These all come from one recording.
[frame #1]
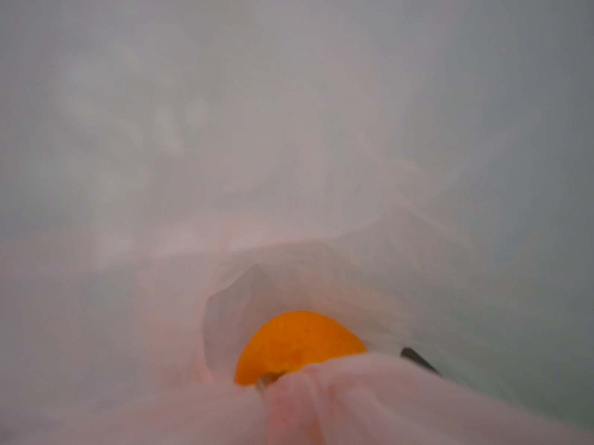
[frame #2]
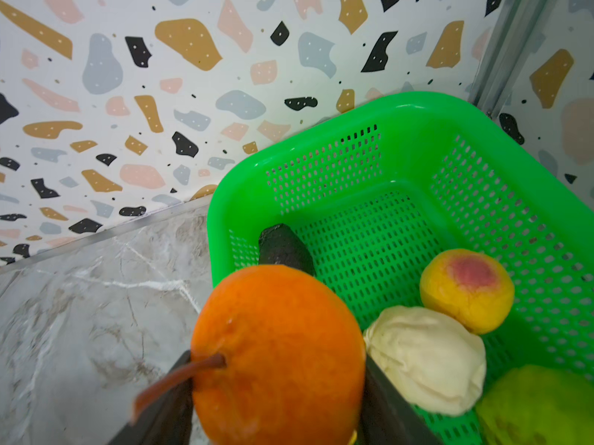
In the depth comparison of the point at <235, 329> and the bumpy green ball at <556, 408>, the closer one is the point at <235, 329>.
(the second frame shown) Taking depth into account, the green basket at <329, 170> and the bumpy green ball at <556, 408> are 9.2 inches apart.
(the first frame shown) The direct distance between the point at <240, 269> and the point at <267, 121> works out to 3.7 inches.
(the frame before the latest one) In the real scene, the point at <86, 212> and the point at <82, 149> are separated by 2.2 inches, point to point.
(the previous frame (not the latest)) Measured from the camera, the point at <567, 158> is 5.2 inches away.
